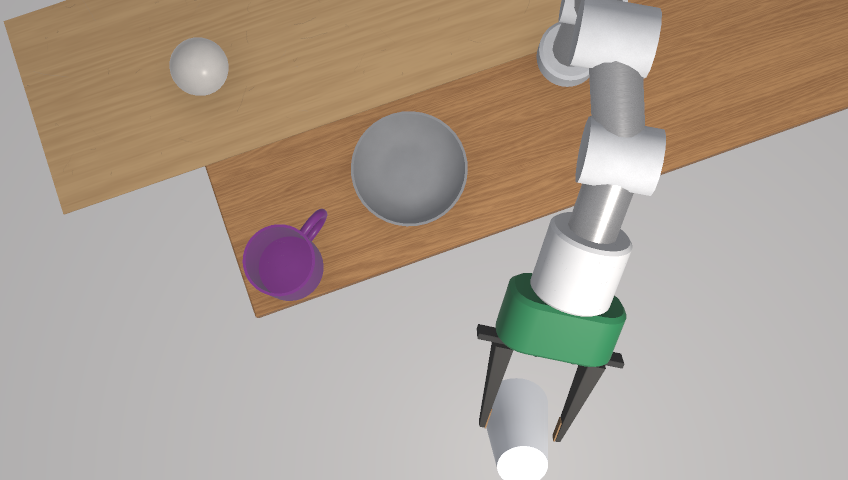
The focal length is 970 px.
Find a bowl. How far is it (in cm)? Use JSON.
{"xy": [409, 168], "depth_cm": 113.6}
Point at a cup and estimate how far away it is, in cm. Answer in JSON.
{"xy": [519, 430], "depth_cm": 87.7}
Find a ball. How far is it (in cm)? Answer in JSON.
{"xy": [199, 66], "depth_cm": 108.7}
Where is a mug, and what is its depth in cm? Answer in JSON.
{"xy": [285, 259], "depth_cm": 112.4}
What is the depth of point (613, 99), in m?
0.749
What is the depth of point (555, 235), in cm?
79.6
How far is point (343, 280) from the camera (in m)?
1.125
